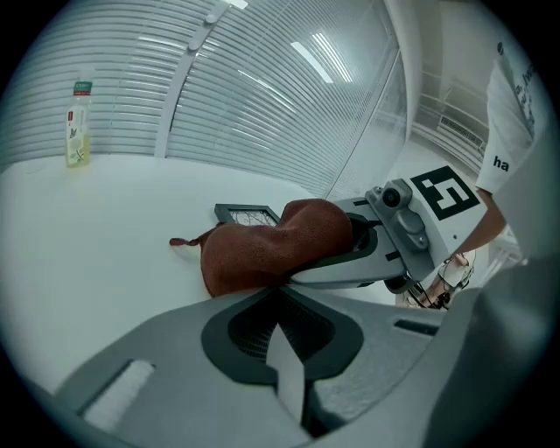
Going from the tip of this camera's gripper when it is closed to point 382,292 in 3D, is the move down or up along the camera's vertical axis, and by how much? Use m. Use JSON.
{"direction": "down", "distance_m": 0.140}

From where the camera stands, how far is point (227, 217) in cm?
20.5

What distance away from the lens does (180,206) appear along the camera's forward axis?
0.18 m

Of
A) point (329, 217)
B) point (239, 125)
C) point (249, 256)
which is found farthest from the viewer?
point (239, 125)

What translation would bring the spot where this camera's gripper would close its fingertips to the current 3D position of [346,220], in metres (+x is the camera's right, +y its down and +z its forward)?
(0.054, -0.055, 0.005)

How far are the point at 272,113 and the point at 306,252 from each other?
549 millimetres

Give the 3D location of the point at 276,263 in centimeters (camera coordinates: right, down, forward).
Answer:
(-0.2, 3.1, 9.5)

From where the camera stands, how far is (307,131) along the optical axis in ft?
1.83

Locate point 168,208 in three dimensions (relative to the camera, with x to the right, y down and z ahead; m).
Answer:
(-0.167, -0.020, 0.162)

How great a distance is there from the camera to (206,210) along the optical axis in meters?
0.20

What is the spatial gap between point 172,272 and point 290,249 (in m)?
0.12

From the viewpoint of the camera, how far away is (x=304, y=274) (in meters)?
0.10

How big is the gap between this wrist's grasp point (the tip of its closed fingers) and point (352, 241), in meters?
0.07

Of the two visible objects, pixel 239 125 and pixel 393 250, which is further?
pixel 239 125

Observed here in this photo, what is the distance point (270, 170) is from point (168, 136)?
1.387ft

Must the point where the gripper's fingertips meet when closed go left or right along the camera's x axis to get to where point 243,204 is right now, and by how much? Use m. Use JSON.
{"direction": "left", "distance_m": 0.086}

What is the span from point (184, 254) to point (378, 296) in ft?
1.34

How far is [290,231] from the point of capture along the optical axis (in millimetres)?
110

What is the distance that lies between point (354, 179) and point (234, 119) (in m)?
1.11

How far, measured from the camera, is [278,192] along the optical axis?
456 millimetres

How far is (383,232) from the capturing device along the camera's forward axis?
10.7 cm

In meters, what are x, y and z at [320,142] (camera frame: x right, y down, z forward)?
(0.220, -0.437, 0.640)

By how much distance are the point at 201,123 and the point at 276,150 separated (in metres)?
0.32

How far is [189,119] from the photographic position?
0.29 m

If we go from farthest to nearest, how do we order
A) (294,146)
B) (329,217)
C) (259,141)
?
(294,146)
(259,141)
(329,217)

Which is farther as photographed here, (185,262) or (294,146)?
(294,146)
